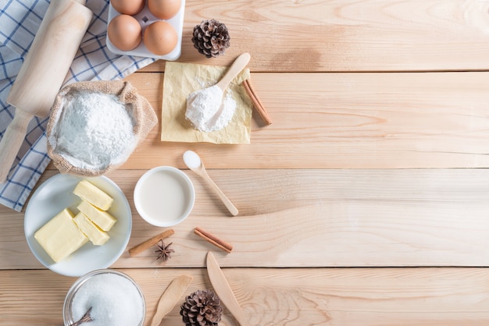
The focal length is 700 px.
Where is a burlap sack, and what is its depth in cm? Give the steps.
Position in the image: (103, 87)
Opposite edges: (48, 151), (143, 97)
Size in pixels = sqrt((143 - 48)^2 + (151 - 97)^2) = 109 px
Real size: about 13.6 cm
Depth = focal length * real size / size in pixels = 700 * 13.6 / 109 = 87.3 cm
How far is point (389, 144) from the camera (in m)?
0.95
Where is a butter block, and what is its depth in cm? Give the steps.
Position in the image: (60, 236)
Opposite edges: (48, 253), (73, 214)
Size in pixels = sqrt((73 - 48)^2 + (253 - 214)^2) = 46 px
Real size: about 5.9 cm
Depth = focal length * real size / size in pixels = 700 * 5.9 / 46 = 89.8 cm
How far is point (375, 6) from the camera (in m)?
0.95
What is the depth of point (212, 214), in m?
0.94
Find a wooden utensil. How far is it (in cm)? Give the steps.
Position in the image: (201, 171)
Opposite edges: (185, 152), (237, 214)
Size in pixels = sqrt((237 - 185)^2 + (214 - 152)^2) = 81 px
Real size: about 10.7 cm
Depth = focal length * real size / size in pixels = 700 * 10.7 / 81 = 92.5 cm
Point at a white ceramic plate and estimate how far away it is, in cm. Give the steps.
Position in the image: (65, 199)
Opposite edges: (30, 197), (123, 250)
Size in pixels = sqrt((123 - 30)^2 + (250 - 197)^2) = 107 px
Real size: about 13.9 cm
Depth = focal length * real size / size in pixels = 700 * 13.9 / 107 = 90.9 cm
